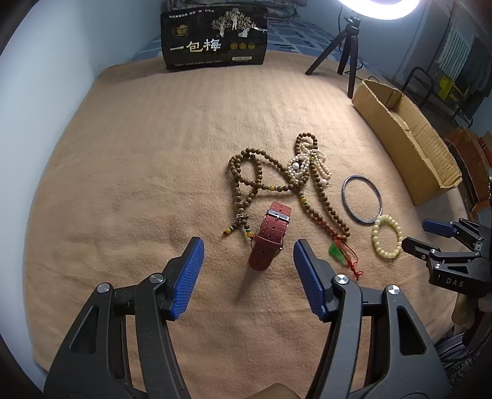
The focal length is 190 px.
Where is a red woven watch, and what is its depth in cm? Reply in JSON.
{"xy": [269, 240], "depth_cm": 13.8}
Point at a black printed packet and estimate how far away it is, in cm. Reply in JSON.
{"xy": [214, 35], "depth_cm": 30.1}
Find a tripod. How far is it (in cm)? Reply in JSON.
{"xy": [351, 47], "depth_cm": 27.5}
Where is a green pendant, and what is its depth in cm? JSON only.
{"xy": [335, 252], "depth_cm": 18.3}
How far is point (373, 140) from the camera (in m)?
0.275
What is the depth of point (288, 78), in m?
0.353
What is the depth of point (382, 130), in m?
0.257
